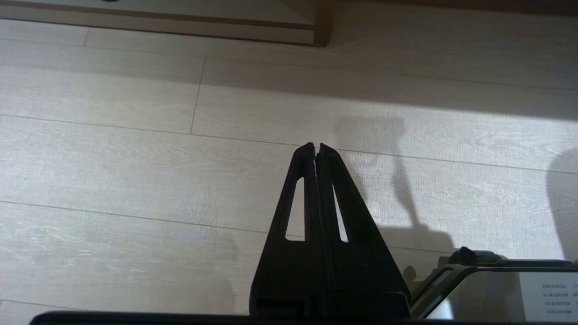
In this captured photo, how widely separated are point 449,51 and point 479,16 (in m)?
0.12

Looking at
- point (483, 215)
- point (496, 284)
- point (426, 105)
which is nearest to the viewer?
point (496, 284)

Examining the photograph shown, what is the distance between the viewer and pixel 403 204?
62.9 cm

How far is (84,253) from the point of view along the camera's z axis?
62.4 centimetres

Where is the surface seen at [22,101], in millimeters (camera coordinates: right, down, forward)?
(-644, -149, 697)

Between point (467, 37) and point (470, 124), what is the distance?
0.718ft

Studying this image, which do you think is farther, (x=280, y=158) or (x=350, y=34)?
(x=350, y=34)

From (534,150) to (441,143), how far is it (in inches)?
7.99

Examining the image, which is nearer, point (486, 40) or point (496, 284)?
point (496, 284)

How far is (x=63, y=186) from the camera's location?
0.65 meters

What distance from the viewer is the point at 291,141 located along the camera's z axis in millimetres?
662

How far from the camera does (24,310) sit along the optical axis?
0.60 meters

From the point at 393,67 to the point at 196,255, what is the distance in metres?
0.61

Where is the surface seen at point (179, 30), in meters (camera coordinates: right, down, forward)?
(-0.267, -0.322, 0.702)

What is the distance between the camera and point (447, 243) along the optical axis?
61.0 centimetres

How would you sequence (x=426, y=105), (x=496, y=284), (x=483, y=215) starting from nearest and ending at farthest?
(x=496, y=284), (x=483, y=215), (x=426, y=105)

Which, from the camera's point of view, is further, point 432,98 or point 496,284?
point 432,98

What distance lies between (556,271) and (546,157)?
389 mm

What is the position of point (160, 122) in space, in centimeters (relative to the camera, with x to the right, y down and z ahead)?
(-30.3, -9.7, 68.0)

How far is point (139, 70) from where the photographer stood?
2.318ft

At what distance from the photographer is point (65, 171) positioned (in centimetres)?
66.1

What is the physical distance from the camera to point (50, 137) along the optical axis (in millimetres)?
678

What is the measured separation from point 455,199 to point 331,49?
0.44m
